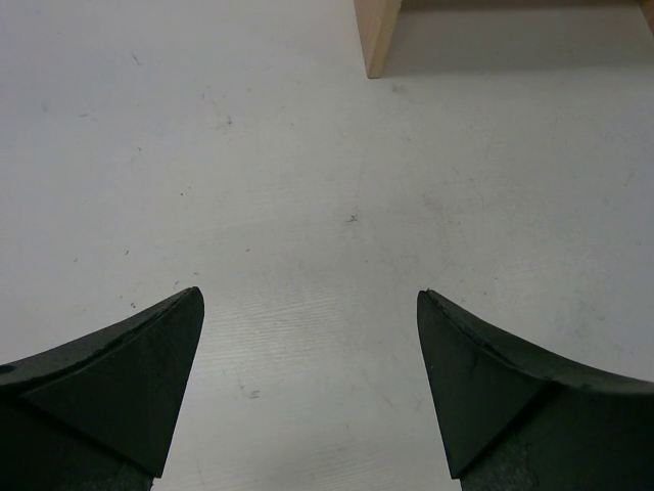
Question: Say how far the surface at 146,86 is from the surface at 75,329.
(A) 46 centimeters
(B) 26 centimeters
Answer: B

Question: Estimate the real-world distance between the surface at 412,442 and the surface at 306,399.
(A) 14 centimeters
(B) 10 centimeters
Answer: B

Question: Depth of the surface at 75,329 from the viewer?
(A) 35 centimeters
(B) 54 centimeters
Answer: A

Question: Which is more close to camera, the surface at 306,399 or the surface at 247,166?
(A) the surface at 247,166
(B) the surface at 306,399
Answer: B

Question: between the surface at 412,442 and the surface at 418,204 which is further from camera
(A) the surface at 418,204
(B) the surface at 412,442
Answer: A

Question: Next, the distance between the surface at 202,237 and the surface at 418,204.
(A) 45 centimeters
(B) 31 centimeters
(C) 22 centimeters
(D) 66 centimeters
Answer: C

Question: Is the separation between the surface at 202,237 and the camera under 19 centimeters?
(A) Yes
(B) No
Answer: B

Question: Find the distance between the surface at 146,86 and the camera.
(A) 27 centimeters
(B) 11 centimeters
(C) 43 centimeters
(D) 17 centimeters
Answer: C

